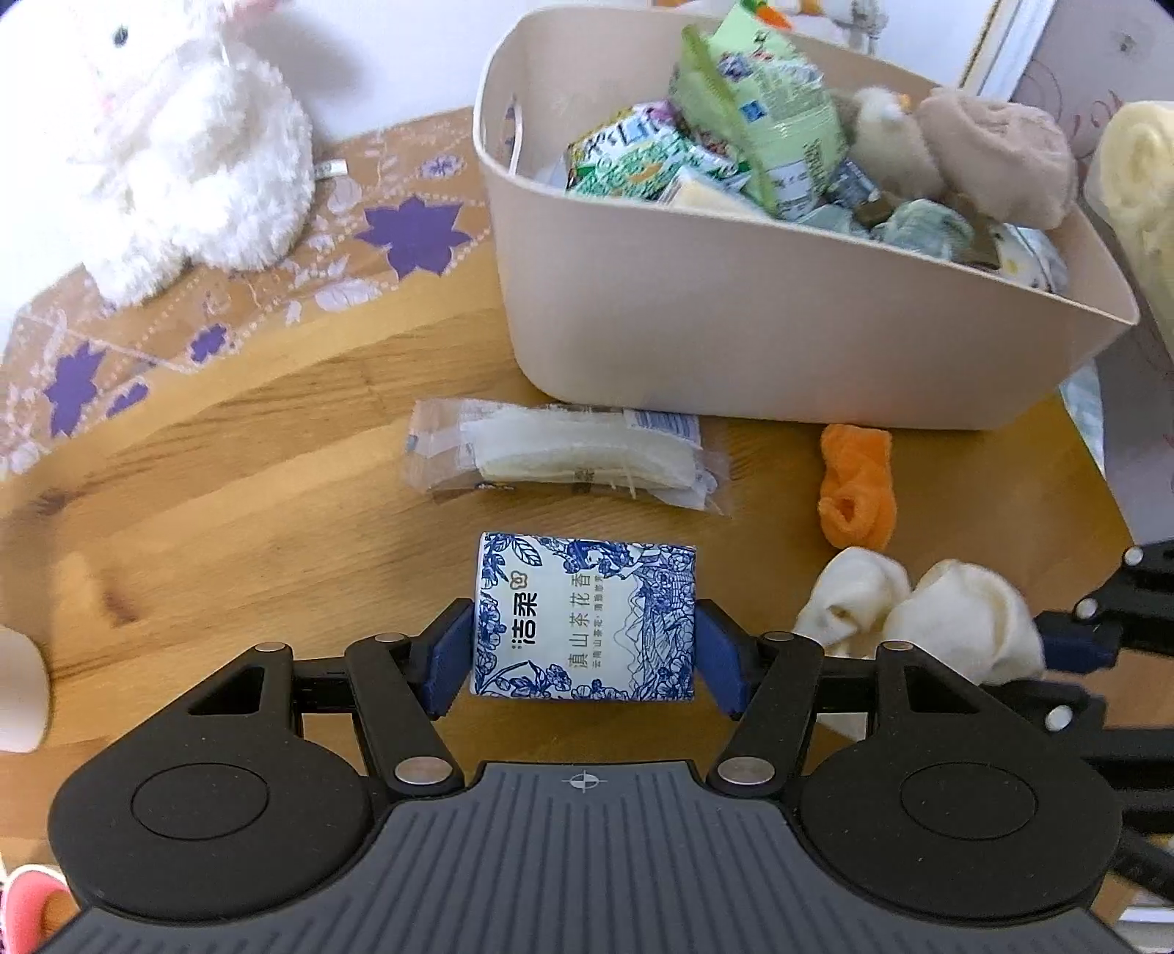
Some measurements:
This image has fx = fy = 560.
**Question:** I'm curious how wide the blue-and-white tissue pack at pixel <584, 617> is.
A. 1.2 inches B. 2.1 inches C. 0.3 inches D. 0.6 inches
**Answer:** B

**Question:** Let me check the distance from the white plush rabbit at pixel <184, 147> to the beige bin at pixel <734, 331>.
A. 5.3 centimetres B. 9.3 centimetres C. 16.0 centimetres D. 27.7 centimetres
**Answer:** D

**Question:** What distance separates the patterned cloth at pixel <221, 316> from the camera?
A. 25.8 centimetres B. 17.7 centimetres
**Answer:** A

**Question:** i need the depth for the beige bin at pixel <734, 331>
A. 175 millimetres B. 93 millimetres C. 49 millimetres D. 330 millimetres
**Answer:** A

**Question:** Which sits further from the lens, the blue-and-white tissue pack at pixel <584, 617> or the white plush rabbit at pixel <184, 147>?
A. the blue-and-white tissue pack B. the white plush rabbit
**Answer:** B

